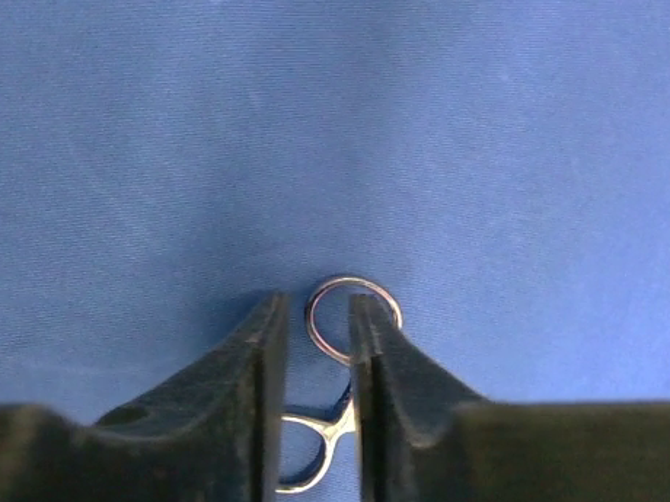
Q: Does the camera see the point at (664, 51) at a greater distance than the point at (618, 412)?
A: Yes.
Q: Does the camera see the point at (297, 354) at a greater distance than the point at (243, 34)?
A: Yes.
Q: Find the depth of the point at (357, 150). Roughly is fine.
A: 152 millimeters.
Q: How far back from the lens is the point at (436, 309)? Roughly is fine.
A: 170 millimeters.
